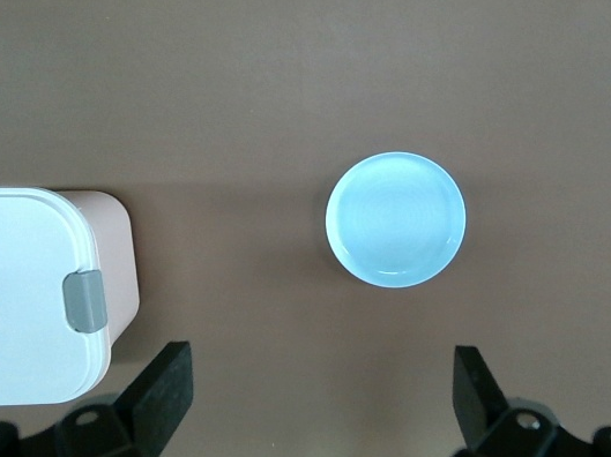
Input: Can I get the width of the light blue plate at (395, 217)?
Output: approximately 18.5 cm
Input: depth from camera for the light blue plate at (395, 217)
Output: approximately 60.6 cm
